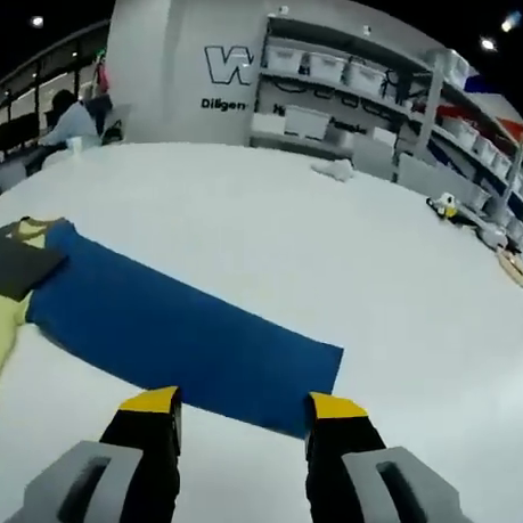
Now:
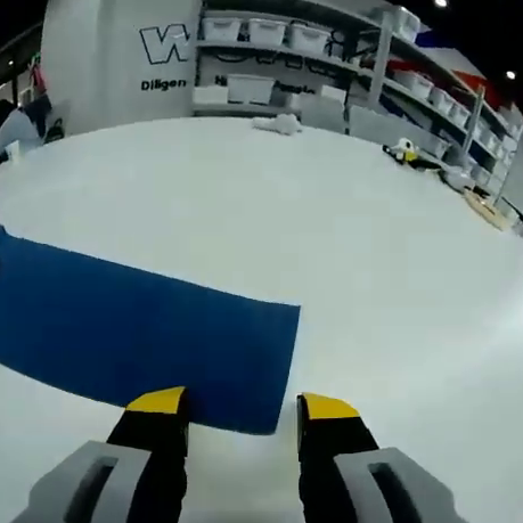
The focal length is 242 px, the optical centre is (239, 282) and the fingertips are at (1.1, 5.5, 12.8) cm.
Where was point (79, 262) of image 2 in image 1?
[146, 274]
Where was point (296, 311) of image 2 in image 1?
[340, 353]
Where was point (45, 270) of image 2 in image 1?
[115, 276]
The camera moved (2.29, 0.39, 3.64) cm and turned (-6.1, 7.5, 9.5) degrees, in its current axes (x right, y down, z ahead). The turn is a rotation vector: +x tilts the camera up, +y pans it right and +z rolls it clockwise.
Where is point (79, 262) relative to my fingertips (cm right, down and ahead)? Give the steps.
In image 1: (146, 274)
Lens distortion: too large to triangulate
Depth ≈ 18.4 cm
Right of the camera ≈ -14.6 cm
Down from the camera ≈ -1.8 cm
From the fingertips = (right, down, depth) - fingertips = (-14.6, -1.8, 18.4) - (1.1, 5.5, 12.8) = (-15.7, -7.3, 5.6) cm
Would the fingertips close on that exact spot? no
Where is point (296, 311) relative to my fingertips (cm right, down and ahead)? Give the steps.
In image 1: (340, 353)
Lens distortion: too large to triangulate
Depth ≈ 16.5 cm
Right of the camera = (x - centre x) * depth / focal length = (296 - 239) * 16.5 / 242 = 3.9 cm
Down from the camera = (y - centre y) * depth / focal length = (311 - 282) * 16.5 / 242 = 2.0 cm
From the fingertips = (right, down, depth) - fingertips = (3.9, 2.0, 16.5) - (1.1, 5.5, 12.8) = (2.8, -3.5, 3.7) cm
Would the fingertips close on that exact spot? no
